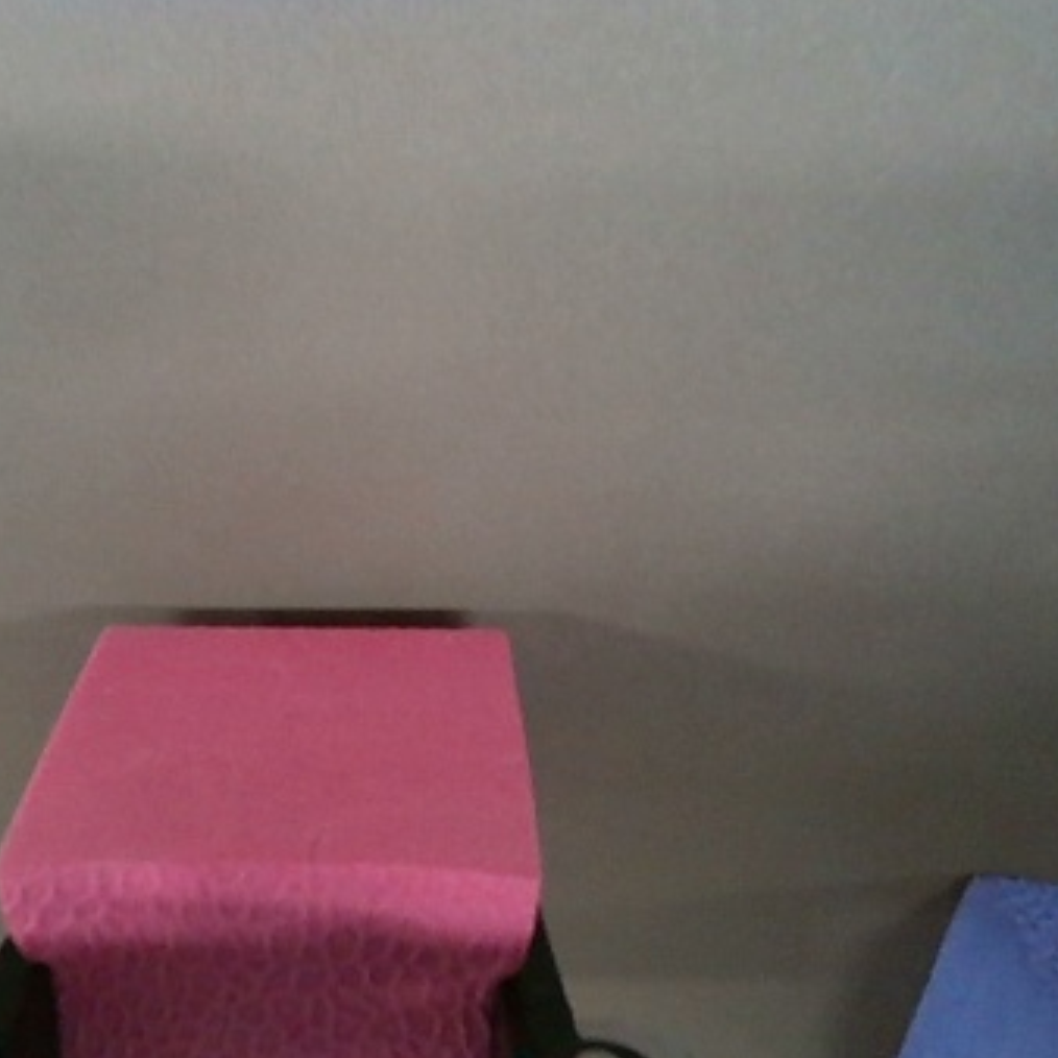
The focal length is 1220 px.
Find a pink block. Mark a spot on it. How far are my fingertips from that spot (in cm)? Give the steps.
Where the fingertips would meet: pixel (284, 994), depth ≈ 16.4 cm
Pink block: pixel (270, 852), depth ≈ 13.0 cm
Ahead = object depth − fingertip depth = 13.0 − 16.4 = -3.4 cm
Right of the fingertips ≈ 0.1 cm
Down from the fingertips ≈ -2.8 cm
Distance = √(ahead² + right² + down²) = √((-3.4)² + 0.1² + (-2.8)²) = 4.4 cm
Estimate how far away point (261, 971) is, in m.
0.13
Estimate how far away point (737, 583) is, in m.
0.18
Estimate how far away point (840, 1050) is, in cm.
22.3
